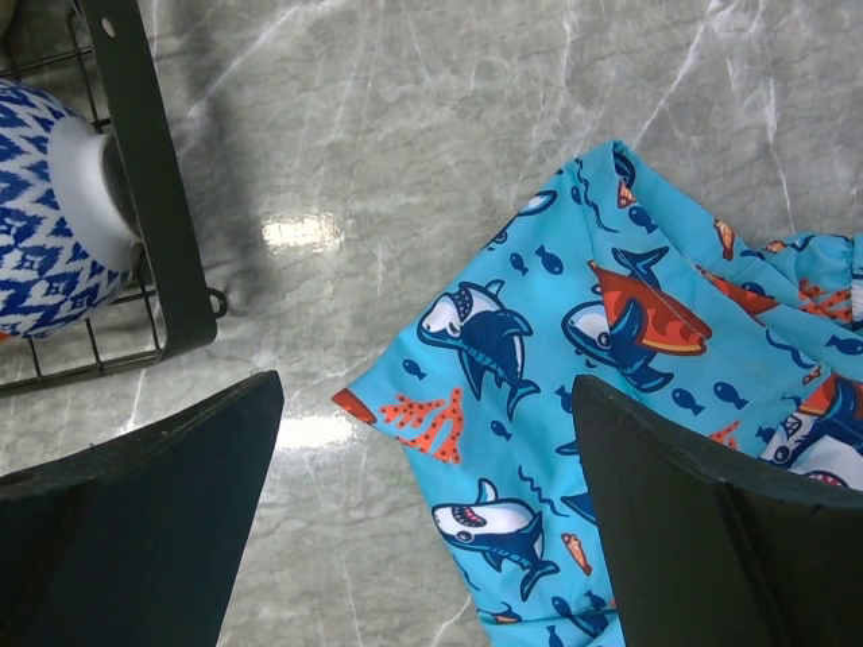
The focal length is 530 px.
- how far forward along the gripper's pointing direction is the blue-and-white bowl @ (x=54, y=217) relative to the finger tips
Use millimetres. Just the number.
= 81
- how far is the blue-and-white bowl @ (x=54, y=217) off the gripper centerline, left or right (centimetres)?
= 14.8 left
